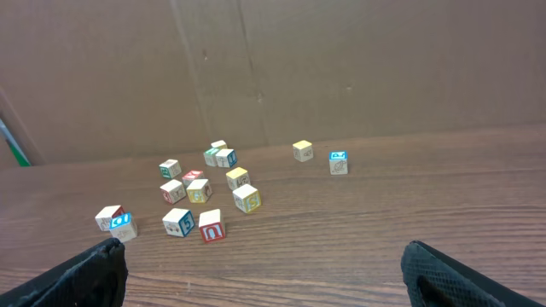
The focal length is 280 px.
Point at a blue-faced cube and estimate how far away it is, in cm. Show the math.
Pixel: (338, 156)
Edge pixels: (338, 151), (338, 174)
Apparent size = 174 - 151 = 23 px
Real size ≈ 4.0 cm
Distance = focal length * real size / apparent size = 280 * 4.0 / 23 = 48.7 cm
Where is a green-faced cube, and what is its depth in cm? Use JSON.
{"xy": [169, 167], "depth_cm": 57.7}
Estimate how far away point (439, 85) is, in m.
0.532
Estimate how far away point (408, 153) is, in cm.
51.0
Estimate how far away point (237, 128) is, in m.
0.662
